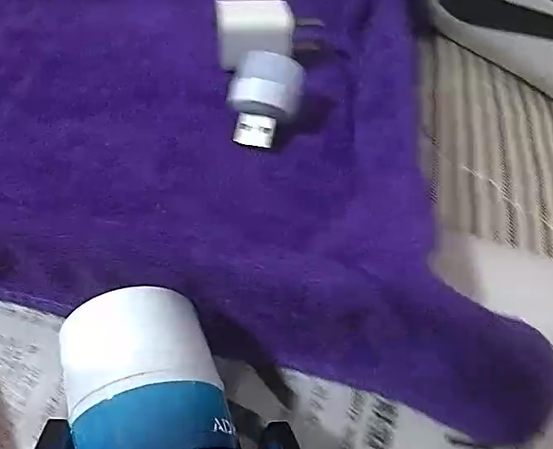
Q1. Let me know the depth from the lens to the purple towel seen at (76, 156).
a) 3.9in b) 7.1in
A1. b

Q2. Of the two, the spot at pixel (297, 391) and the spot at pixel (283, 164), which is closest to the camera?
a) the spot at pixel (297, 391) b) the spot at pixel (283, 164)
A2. a

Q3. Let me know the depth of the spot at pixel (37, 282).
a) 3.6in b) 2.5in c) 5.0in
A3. c

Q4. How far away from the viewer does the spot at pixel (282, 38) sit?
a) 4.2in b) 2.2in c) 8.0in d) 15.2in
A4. c

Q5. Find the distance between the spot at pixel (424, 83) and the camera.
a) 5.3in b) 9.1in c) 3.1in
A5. b

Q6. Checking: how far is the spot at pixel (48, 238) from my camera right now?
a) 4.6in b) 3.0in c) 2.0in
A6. a

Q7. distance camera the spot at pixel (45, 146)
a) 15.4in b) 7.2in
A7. b

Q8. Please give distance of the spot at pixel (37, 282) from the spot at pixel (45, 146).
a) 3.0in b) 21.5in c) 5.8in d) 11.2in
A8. a

